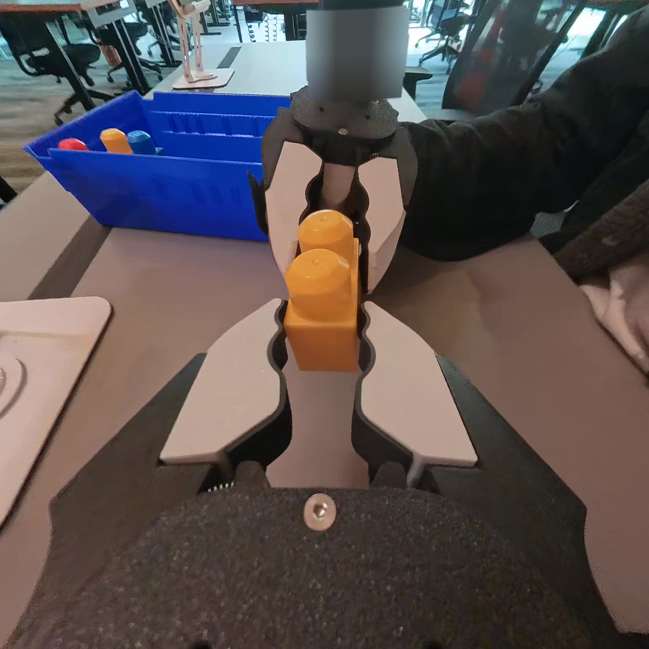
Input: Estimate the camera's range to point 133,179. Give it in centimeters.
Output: 30.4 cm.
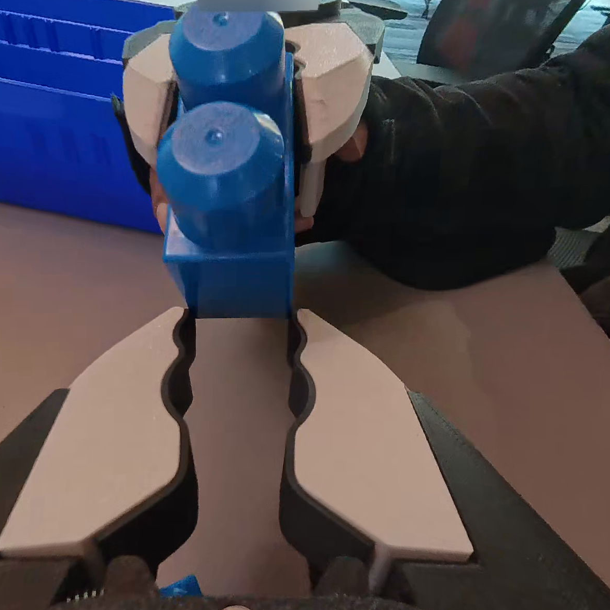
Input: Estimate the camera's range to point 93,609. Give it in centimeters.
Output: 4.4 cm.
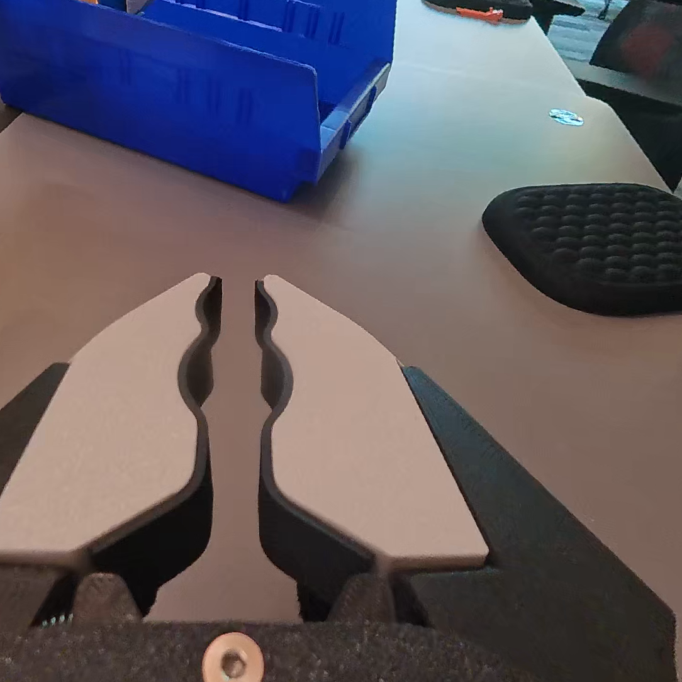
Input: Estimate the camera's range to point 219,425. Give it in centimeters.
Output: 23.8 cm.
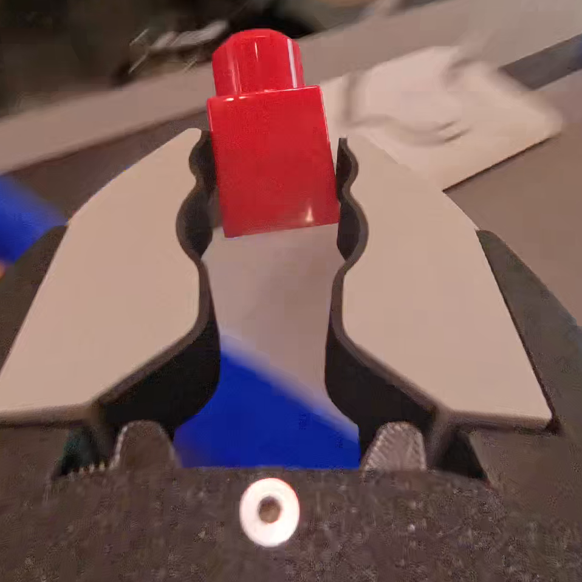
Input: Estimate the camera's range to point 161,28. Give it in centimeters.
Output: 172.3 cm.
